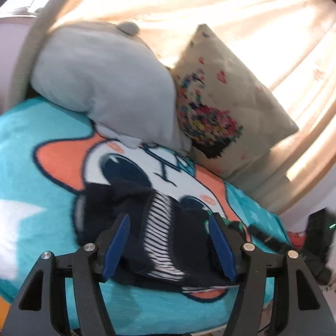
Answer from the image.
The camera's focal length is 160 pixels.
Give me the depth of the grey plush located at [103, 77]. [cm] The grey plush located at [103, 77] sits about 23.4 cm away.
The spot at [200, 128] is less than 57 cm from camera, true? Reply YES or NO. YES
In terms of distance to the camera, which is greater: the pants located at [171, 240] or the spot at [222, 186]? The spot at [222, 186] sits farther back.
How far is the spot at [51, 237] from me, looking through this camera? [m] Roughly 0.123 m from the viewpoint.
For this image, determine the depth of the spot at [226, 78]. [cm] The spot at [226, 78] sits about 27.6 cm away.
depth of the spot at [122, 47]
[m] Around 0.226 m.
